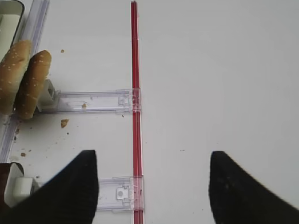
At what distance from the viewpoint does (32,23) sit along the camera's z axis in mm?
420

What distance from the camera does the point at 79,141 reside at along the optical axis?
324 millimetres

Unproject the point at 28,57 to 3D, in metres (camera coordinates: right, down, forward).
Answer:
(-0.121, -0.054, 0.281)

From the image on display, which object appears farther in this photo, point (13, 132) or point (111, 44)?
point (111, 44)

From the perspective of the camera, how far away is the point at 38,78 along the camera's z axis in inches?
11.07

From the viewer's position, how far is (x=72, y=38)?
0.410m

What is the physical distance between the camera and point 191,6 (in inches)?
17.86

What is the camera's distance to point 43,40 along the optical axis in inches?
15.98

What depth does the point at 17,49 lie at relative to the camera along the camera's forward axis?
11.03 inches

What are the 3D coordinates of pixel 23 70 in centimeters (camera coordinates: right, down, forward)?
(-12.1, -4.1, 27.0)

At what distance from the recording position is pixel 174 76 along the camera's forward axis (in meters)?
0.375

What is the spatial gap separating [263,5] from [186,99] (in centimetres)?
24.2

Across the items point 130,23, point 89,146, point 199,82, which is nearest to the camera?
point 89,146

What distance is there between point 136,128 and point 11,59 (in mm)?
150

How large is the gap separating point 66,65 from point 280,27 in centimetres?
33.2

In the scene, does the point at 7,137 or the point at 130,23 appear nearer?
the point at 7,137

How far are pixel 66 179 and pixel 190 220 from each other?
8.81 inches
